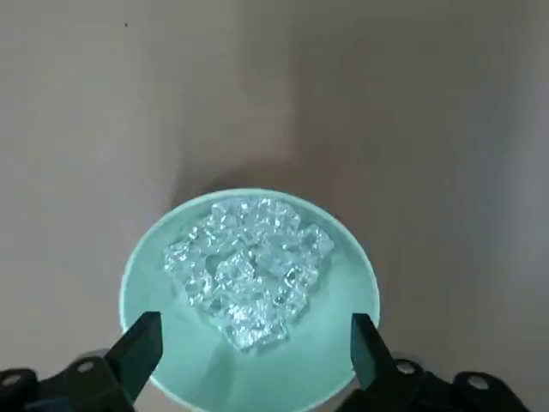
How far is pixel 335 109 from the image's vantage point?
0.199 meters

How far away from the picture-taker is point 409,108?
19.9 cm

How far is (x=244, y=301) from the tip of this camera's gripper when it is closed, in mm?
56

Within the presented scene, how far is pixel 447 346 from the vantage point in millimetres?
235

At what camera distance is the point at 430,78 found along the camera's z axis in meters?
0.195

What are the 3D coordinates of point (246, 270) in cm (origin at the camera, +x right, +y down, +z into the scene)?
(-1.8, 3.7, 20.6)

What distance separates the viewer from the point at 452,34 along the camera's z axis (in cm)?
19.0

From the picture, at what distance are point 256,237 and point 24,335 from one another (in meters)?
0.182

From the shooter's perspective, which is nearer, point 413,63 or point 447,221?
point 413,63

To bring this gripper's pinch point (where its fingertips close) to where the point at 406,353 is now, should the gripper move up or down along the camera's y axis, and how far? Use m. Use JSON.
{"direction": "down", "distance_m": 0.051}

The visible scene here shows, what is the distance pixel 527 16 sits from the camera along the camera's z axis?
0.188 metres

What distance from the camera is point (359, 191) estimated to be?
0.210 meters

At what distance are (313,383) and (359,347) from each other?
88 mm

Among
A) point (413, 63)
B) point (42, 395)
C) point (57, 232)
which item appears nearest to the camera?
point (42, 395)

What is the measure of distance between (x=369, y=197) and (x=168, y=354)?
0.505ft

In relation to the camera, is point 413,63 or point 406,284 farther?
point 406,284

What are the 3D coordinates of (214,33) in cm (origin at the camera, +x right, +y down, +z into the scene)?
(-3.5, -10.1, 18.8)

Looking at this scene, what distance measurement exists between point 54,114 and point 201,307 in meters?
0.147

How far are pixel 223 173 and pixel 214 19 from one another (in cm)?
8.8

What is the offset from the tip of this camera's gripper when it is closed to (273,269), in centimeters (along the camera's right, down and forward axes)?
(0.7, -1.5, 4.9)

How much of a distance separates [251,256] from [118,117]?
11.6cm

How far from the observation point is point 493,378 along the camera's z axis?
0.090 m

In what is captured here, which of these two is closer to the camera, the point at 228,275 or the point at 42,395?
the point at 42,395

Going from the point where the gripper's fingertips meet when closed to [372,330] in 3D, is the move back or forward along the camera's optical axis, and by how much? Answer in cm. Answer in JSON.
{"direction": "back", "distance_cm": 3.4}

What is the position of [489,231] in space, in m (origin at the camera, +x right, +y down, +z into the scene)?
(0.140, 0.013, 0.216)

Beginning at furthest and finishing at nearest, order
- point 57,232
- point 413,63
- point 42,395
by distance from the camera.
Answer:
point 57,232
point 413,63
point 42,395

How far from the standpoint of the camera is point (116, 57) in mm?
191
